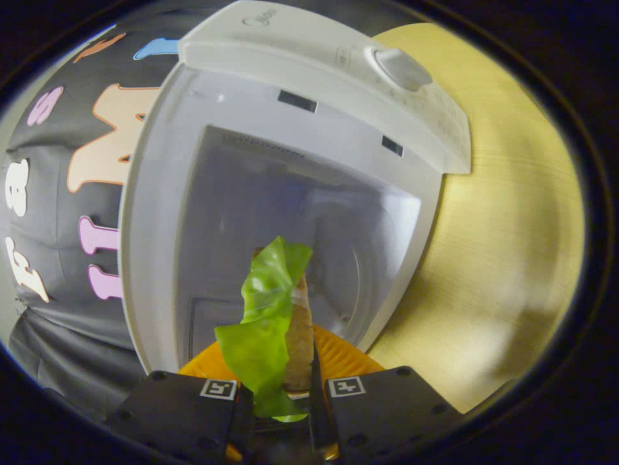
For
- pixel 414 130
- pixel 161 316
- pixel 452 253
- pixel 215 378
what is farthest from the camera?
pixel 452 253

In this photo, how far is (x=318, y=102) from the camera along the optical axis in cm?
9.4

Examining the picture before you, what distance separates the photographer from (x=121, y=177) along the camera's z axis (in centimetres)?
35.1

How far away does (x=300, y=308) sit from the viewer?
10.8 cm

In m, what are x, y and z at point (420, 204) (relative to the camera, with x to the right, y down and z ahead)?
(0.097, -0.027, 0.159)

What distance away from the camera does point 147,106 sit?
33.0 centimetres

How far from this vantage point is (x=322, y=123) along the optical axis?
0.10 m

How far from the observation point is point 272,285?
0.327 feet

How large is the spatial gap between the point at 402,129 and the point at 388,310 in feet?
0.60

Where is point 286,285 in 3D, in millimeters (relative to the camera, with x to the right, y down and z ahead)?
(-11, 30, 101)

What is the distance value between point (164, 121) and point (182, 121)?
1.0cm

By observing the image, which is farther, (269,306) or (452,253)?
(452,253)

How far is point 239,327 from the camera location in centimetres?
7.9

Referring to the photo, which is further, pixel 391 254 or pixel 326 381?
pixel 391 254

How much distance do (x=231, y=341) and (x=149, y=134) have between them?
117 millimetres

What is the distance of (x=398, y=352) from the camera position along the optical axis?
18.6 centimetres

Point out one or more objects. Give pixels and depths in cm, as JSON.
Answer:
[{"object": "food", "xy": [269, 329], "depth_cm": 8.3}]

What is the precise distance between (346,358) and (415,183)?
0.15 meters
